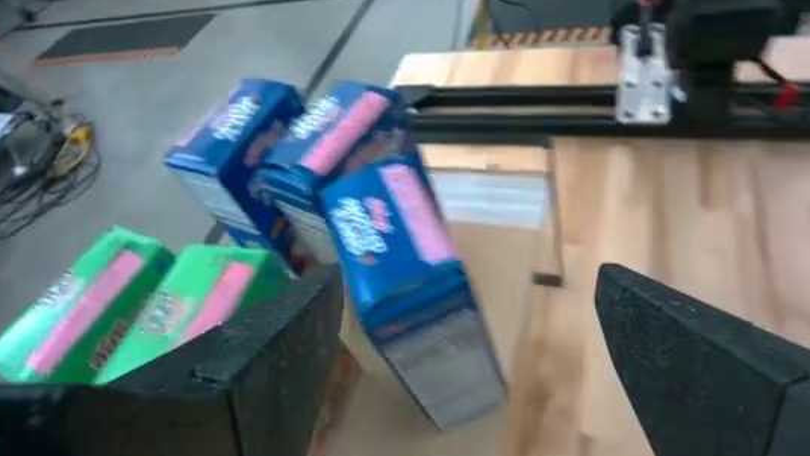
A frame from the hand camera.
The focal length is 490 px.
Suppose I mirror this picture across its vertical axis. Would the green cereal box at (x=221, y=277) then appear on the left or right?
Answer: right
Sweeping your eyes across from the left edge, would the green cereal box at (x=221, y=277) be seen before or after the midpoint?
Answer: before
